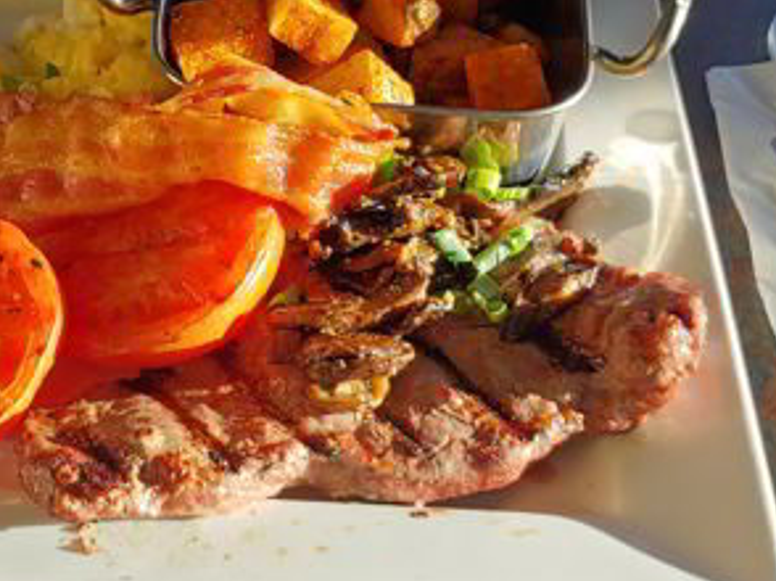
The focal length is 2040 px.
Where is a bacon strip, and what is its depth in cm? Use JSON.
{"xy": [122, 159], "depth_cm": 50.7}
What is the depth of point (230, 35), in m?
0.534
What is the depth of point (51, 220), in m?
0.515
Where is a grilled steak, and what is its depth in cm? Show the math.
Location: (373, 339)
Opposite edges: (25, 476), (684, 281)
Apparent size = √((684 − 25)² + (476 − 281)²) = 687 px
Physical size ≈ 16.0 cm
Distance from the camera = focal length × physical size ÷ apparent size = 2040 × 16.0 ÷ 687 = 47.5 cm
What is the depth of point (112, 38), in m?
0.580
